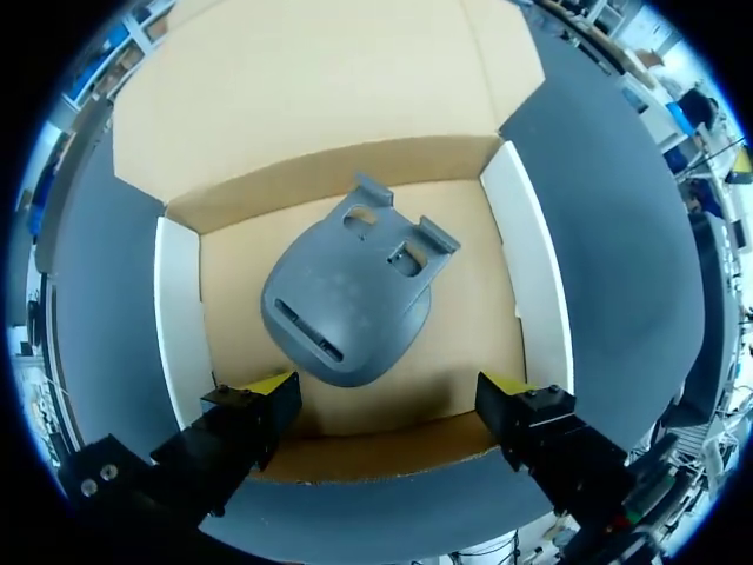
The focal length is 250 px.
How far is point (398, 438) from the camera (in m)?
0.117
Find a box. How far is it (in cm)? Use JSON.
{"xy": [537, 284], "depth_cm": 11.5}
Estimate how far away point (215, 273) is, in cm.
13.3
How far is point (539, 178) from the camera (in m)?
0.148
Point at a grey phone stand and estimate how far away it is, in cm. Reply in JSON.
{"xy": [352, 296], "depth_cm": 11.7}
